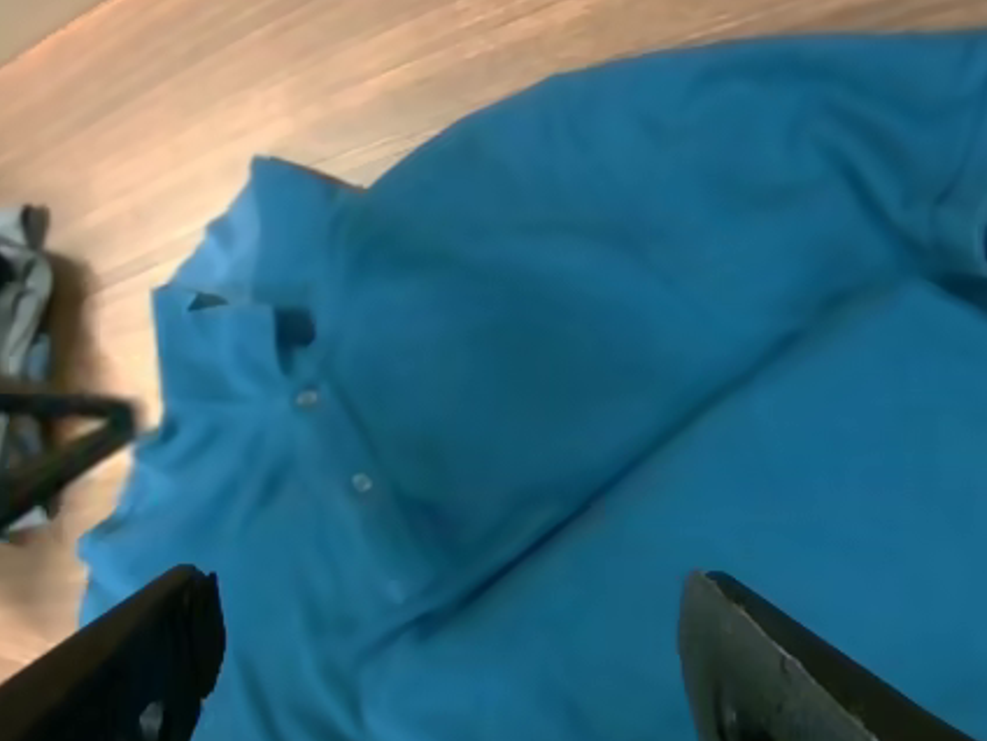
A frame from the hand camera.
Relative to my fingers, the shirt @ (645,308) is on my right.
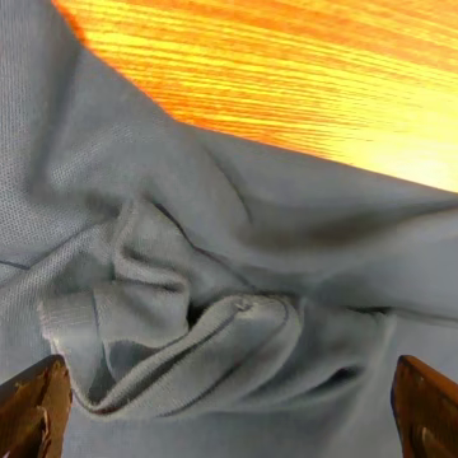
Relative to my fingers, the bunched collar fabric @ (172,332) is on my left.
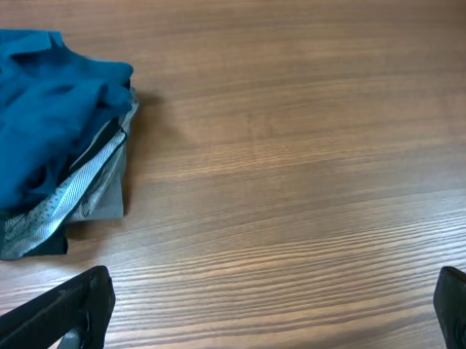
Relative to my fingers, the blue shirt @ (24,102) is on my left.
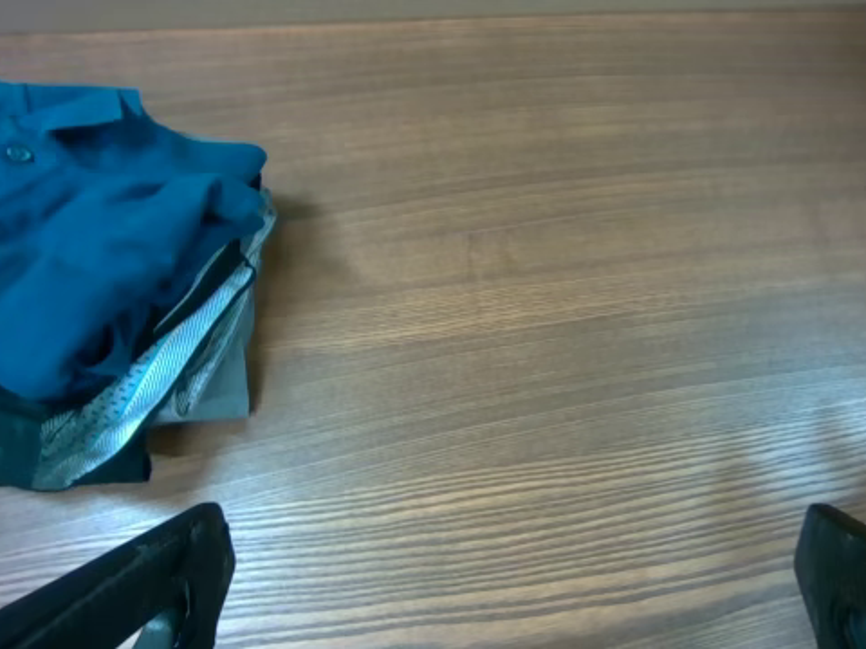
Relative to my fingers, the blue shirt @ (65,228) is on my left.
